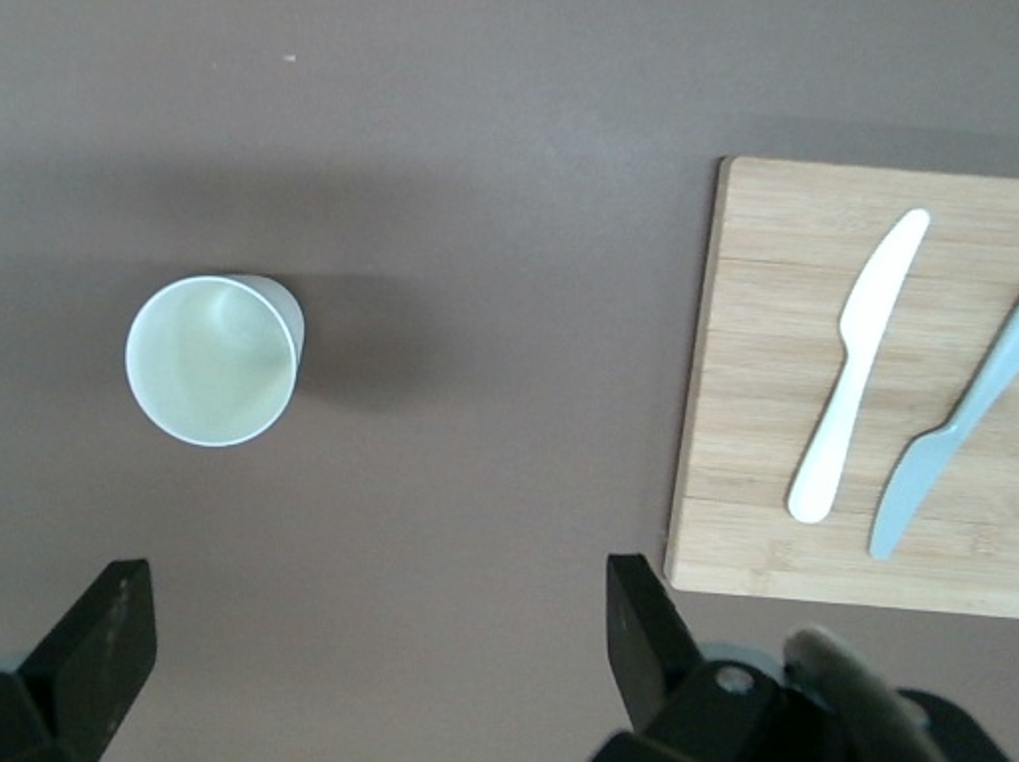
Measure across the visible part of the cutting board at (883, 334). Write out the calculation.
True size ≈ 23.6 cm
Endpoints: (861, 604), (897, 171)
Apparent size = √((897 − 861)² + (604 − 171)²) = 434 px
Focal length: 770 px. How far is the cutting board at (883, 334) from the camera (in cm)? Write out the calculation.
Distance = focal length × true size / apparent size = 770 × 23.6 / 434 = 41.9 cm
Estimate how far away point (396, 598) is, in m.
0.434
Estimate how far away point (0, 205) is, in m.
0.406
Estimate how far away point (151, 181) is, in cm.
40.2
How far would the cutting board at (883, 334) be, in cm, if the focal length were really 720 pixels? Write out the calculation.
Distance = focal length × true size / apparent size = 720 × 23.6 / 434 = 39.2 cm
